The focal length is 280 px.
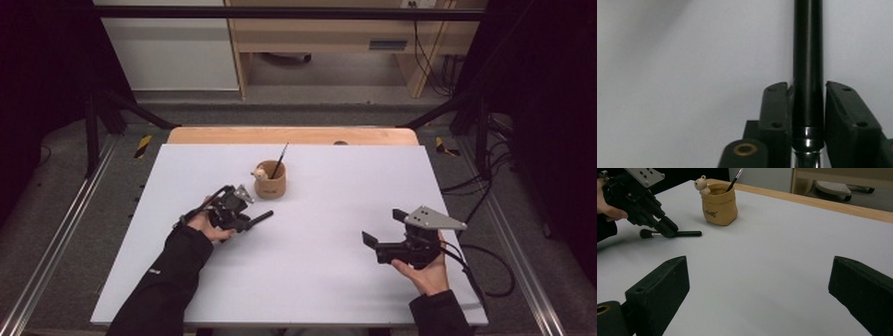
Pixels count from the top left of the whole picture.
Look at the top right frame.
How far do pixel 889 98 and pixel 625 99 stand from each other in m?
0.109

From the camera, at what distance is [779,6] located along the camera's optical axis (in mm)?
120

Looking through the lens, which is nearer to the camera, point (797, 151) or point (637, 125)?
point (797, 151)

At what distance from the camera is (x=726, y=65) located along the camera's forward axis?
0.119 metres

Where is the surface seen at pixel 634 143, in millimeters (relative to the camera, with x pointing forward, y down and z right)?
(119, 24, -45)

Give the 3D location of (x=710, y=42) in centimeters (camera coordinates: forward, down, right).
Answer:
(12.2, -1.7, -1.4)

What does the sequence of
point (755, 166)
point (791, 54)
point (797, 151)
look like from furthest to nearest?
point (791, 54) > point (797, 151) > point (755, 166)

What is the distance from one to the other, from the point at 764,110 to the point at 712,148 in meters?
0.044

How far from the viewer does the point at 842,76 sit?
110 millimetres

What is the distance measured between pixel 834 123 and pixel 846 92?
1.2 cm

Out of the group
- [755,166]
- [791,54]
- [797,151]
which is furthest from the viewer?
[791,54]

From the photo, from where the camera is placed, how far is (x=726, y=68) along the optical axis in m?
0.119

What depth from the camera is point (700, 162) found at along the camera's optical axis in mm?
113

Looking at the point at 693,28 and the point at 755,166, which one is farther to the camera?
the point at 693,28

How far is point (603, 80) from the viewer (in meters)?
0.126

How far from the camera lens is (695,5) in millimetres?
126

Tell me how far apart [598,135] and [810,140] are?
8.8 cm

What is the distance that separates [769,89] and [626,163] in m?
0.068

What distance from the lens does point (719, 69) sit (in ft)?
0.391

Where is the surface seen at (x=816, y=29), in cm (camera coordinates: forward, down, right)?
(9.6, -1.9, 2.5)

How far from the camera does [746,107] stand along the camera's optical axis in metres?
0.114

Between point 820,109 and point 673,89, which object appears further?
point 673,89

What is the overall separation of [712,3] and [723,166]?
8.4 centimetres
